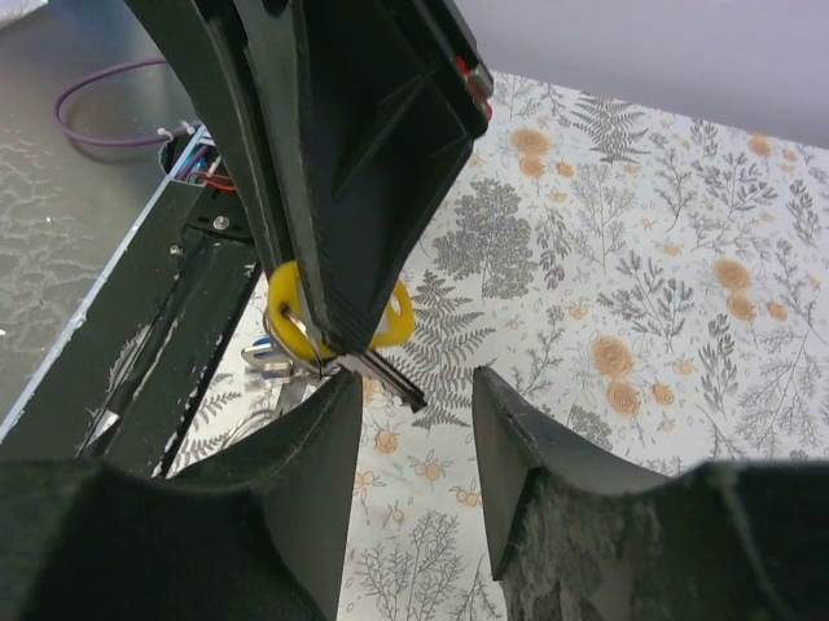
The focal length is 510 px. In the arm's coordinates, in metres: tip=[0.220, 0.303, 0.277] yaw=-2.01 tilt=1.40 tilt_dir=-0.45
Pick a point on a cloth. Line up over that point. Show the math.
Cloth: at (623, 255)
Spot straight below the gripper: (383, 520)
Error right in the image ≈ 0.239 m
Error up in the image ≈ 0.263 m
Image right, in the arm's axes = (cos(yaw), sin(yaw)) = (cos(-2.01), sin(-2.01)) = (-0.425, -0.905)
Image up, in the arm's axes = (-sin(yaw), cos(yaw)) = (0.905, -0.425)
Move = error right × image right + error up × image up = 0.239 × (-0.425, -0.905) + 0.263 × (0.905, -0.425) = (0.136, -0.328) m
Target = tip + move = (0.220, 0.303) + (0.136, -0.328) = (0.356, -0.025) m
Length of the move = √(0.136² + (-0.328)²) = 0.355 m
Lined up before the move (within 0.02 m)? 0.355 ≥ 0.02, so no
